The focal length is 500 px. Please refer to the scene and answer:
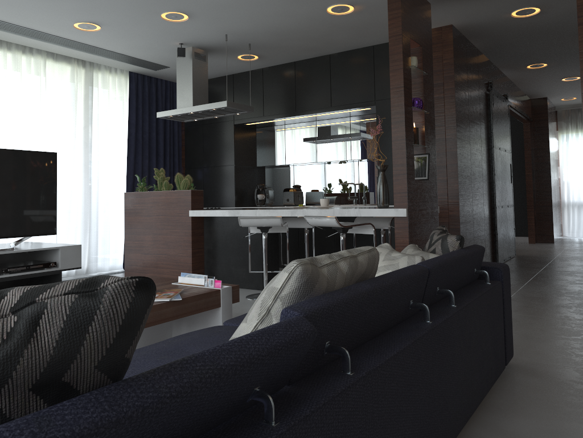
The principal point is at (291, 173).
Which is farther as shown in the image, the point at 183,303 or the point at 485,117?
the point at 485,117

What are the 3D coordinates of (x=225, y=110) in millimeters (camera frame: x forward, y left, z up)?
(5365, 708, 672)

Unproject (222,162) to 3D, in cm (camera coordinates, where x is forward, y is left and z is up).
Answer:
(682, 94, 16)

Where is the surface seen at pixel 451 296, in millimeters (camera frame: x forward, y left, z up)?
(1834, -582, -445)

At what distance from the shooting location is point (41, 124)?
562cm

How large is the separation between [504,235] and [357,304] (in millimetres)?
5751

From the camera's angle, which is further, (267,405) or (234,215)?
(234,215)

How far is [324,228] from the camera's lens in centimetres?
591

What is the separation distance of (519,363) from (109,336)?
2438 millimetres

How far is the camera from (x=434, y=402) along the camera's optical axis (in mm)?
1521

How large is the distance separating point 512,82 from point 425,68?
13.1 feet

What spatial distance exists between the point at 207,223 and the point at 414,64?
256 cm

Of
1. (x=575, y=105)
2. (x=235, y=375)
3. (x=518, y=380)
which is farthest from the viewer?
(x=575, y=105)

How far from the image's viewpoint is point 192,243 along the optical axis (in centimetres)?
501

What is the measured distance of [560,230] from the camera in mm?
9564

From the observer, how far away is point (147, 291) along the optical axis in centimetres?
68

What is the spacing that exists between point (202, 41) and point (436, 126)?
260 centimetres

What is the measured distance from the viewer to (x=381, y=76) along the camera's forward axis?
219 inches

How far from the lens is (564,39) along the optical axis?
5.56 metres

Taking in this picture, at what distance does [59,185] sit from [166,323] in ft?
11.1

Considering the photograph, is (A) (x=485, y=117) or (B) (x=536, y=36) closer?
(B) (x=536, y=36)

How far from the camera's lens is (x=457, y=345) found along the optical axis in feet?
5.71

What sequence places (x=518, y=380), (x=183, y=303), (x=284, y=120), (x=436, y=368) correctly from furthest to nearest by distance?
(x=284, y=120)
(x=183, y=303)
(x=518, y=380)
(x=436, y=368)
